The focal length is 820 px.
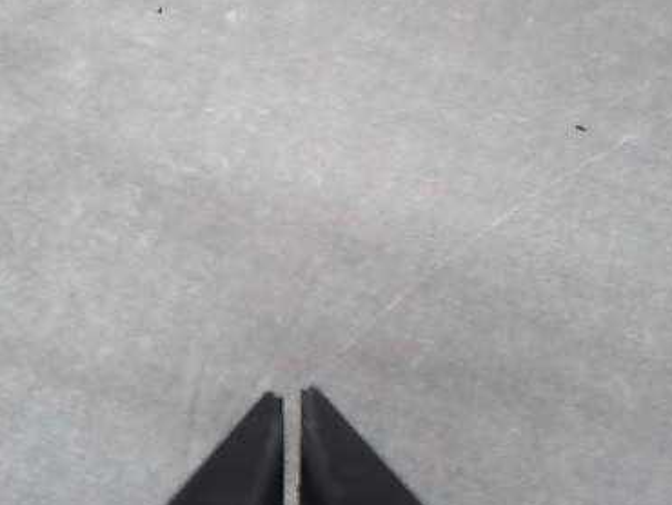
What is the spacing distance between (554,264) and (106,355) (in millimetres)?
203

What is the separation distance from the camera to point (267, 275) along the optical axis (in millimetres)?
366

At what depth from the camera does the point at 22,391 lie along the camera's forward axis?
33.4 centimetres

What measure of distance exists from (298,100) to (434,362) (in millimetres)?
148

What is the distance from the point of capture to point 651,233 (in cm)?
39.2

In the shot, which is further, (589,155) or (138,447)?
(589,155)

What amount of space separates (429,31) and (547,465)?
228mm

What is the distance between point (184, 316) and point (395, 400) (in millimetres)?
97

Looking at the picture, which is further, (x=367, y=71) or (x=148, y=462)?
(x=367, y=71)

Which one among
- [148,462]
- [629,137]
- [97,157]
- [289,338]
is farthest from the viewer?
[629,137]

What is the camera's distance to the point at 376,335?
35.8 centimetres

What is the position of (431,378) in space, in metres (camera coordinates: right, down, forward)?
(0.040, 0.053, 0.352)

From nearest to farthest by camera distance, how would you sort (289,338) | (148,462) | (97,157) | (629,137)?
(148,462) < (289,338) < (97,157) < (629,137)

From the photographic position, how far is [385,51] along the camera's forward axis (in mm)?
428

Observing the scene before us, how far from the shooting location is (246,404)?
34.0 centimetres

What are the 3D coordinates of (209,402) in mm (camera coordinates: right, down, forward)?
(-52, 62, 339)

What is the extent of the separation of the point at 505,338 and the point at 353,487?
0.278 metres

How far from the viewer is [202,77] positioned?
1.350ft

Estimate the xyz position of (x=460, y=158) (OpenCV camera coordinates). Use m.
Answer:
(0.060, -0.046, 0.402)

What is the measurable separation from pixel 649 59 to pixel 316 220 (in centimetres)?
20.2

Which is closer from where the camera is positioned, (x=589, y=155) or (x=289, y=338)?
(x=289, y=338)

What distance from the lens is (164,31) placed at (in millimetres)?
423

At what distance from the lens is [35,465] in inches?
12.66
